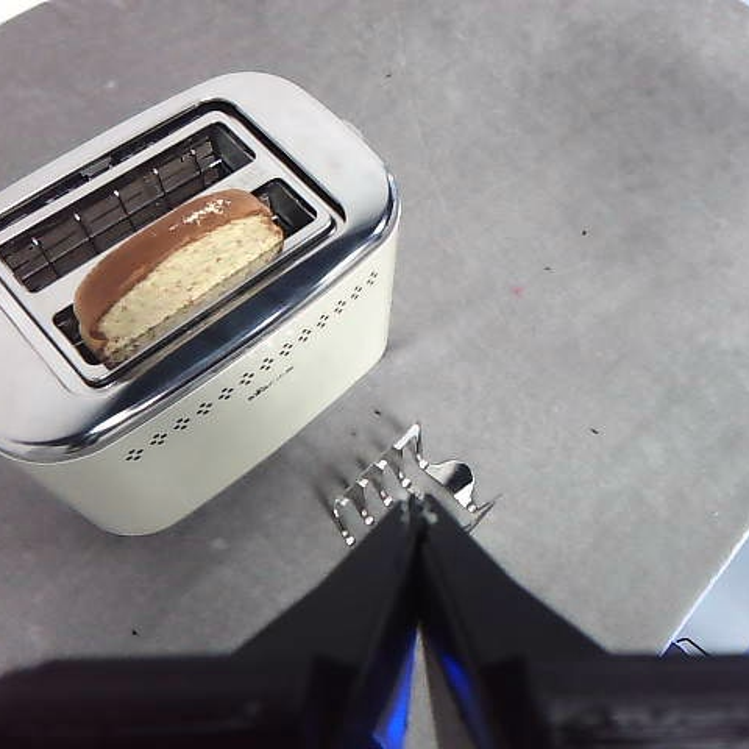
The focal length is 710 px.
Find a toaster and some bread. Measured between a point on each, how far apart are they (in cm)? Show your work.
Toaster: at (136, 440), depth ~ 34.9 cm
Bread: at (220, 237), depth ~ 32.5 cm
Difference across the image ~ 10.7 cm
Depth difference = 34.9 - 32.5 = 2.4 cm
Straight-line distance = sqrt(difference across the image**2 + depth difference**2) = sqrt(10.7**2 + 2.4**2) = 11.0 cm
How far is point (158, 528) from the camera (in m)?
0.46
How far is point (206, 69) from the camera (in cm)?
66.5
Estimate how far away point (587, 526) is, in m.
0.51
